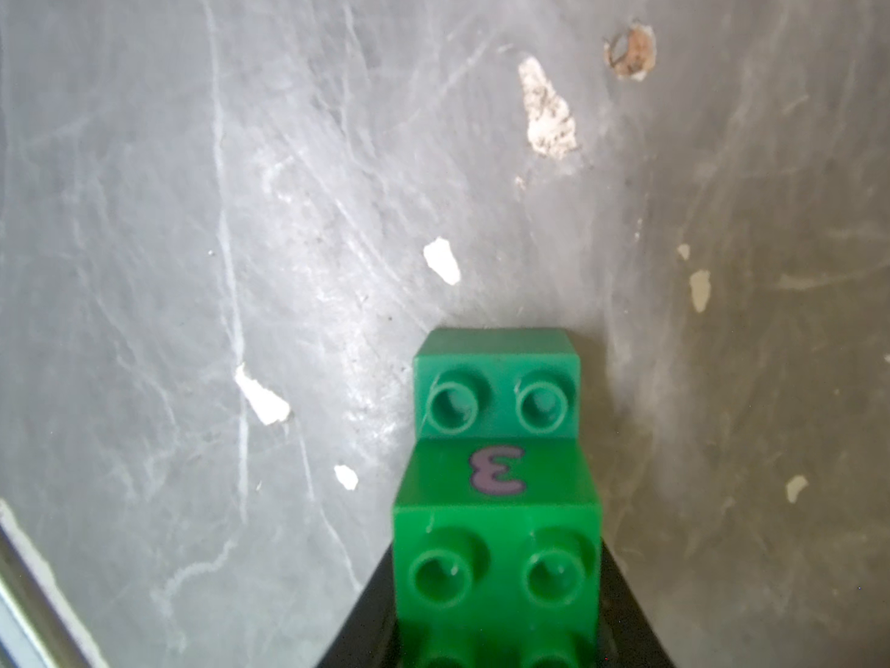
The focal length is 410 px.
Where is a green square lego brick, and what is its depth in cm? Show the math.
Pixel: (495, 382)
Edges: (414, 384), (579, 382)
Size in pixels = sqrt((579 - 414)^2 + (384 - 382)^2) = 165 px
Real size ≈ 3.2 cm
Distance from the camera = focal length * real size / size in pixels = 410 * 3.2 / 165 = 8.0 cm
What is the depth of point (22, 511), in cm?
10.6
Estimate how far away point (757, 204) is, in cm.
9.4
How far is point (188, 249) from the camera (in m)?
0.096
